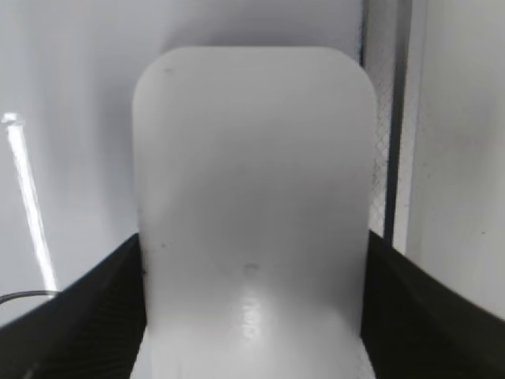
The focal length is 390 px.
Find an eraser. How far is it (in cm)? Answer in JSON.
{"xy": [252, 173], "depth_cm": 9.4}
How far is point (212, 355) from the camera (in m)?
0.10
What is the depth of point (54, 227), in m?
0.13
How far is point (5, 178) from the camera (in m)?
0.12
